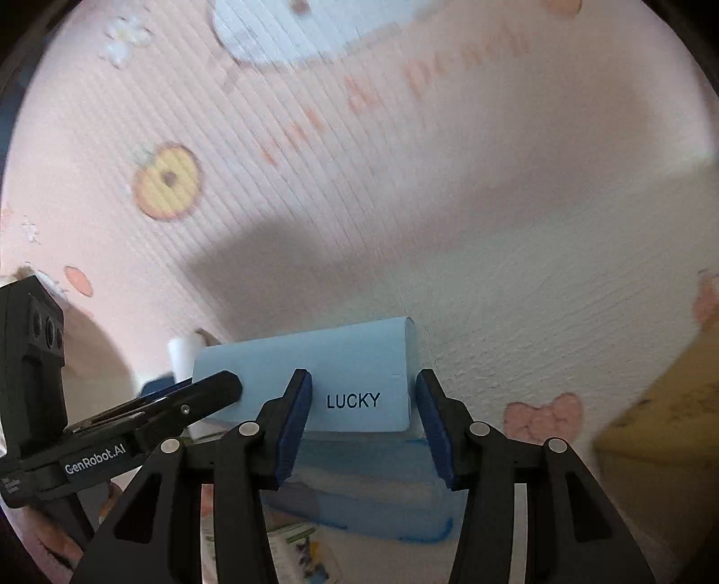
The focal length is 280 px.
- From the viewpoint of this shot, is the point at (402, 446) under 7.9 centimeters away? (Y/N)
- N
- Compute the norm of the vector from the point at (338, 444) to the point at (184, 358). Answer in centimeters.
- 14.7 centimeters
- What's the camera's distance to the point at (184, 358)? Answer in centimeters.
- 19.9 centimeters
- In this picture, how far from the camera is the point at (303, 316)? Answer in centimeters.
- 20.5 centimeters
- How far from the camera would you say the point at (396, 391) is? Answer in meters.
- 0.111 meters
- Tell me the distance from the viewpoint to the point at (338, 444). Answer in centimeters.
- 17.1 centimeters
